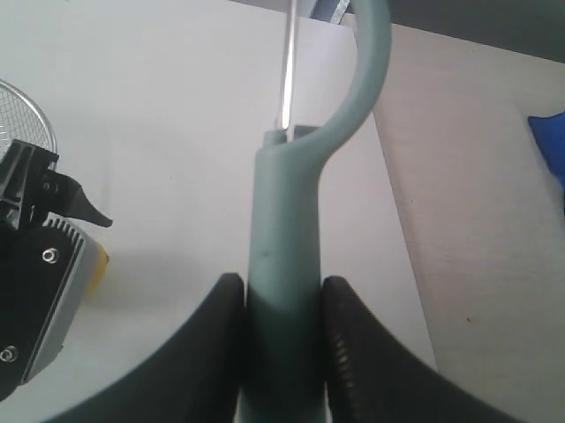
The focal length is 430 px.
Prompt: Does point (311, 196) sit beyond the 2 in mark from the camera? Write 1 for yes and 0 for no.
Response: 1

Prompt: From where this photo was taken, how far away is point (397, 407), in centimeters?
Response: 6.3

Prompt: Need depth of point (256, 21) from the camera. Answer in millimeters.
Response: 669

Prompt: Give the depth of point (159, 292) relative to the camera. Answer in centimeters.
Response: 41.6

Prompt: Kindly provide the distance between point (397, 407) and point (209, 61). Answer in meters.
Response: 0.583

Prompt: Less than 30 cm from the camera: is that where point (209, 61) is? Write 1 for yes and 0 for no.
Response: 0

